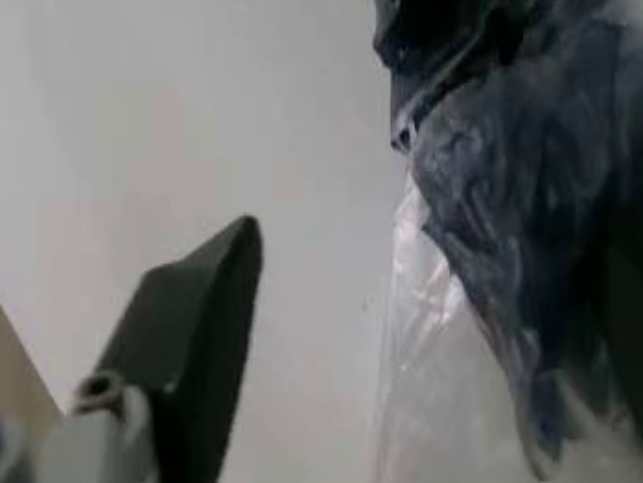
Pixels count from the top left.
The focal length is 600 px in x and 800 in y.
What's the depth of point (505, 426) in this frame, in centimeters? 17.1 cm.
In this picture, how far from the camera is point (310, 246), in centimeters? 27.2 cm.
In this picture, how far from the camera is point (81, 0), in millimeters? 345 mm.
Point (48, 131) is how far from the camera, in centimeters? 45.7 cm.
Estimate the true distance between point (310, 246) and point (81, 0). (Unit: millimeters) 181 mm.
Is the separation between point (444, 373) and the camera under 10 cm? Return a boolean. False
